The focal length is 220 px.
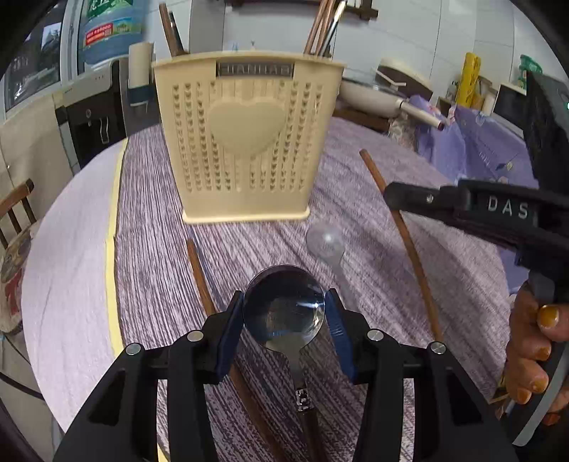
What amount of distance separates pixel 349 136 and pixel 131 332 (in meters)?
0.516

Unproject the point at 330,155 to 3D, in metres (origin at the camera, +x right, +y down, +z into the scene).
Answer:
(0.079, -0.144, 0.352)

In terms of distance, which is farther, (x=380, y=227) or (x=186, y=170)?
(x=380, y=227)

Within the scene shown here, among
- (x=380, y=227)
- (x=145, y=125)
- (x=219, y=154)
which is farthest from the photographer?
(x=145, y=125)

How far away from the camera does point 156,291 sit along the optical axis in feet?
0.486

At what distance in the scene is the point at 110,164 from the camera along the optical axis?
28.3 cm

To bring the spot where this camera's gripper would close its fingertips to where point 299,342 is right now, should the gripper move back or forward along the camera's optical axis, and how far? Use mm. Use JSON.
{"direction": "back", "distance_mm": 22}

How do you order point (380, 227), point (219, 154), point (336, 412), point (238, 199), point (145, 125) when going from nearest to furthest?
point (336, 412) → point (219, 154) → point (238, 199) → point (380, 227) → point (145, 125)

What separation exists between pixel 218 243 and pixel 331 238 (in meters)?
0.106

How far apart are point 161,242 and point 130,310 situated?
73mm

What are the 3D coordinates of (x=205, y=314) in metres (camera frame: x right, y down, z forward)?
(-0.058, 0.055, 0.143)

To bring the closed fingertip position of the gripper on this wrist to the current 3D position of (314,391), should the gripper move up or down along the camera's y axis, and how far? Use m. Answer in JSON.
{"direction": "down", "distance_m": 0.062}

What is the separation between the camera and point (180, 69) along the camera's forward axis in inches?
3.93

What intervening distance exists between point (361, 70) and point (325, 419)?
4.351 ft

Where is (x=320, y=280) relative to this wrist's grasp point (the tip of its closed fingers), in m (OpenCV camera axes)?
(0.029, -0.001, 0.044)

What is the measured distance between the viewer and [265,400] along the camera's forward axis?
106mm

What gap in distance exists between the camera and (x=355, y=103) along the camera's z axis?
678 millimetres

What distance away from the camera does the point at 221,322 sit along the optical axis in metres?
0.088

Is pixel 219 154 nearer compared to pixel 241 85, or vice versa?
pixel 241 85

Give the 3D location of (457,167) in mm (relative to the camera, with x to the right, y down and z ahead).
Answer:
(778, -321, 721)

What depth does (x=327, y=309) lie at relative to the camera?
4.32 inches

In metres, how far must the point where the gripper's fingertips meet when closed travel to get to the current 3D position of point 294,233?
0.089

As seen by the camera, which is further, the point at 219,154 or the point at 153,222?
the point at 153,222

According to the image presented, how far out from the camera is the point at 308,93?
0.430 ft

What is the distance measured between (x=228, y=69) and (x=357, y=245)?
18.8 centimetres

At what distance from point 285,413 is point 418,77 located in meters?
1.239

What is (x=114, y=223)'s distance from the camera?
192 mm
